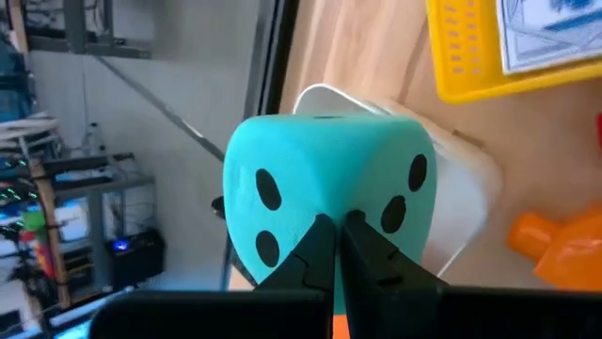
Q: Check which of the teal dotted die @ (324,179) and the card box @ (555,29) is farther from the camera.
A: the card box
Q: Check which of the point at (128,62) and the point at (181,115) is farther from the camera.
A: the point at (128,62)
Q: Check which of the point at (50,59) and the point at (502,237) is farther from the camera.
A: the point at (50,59)
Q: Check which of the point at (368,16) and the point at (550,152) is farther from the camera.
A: the point at (368,16)
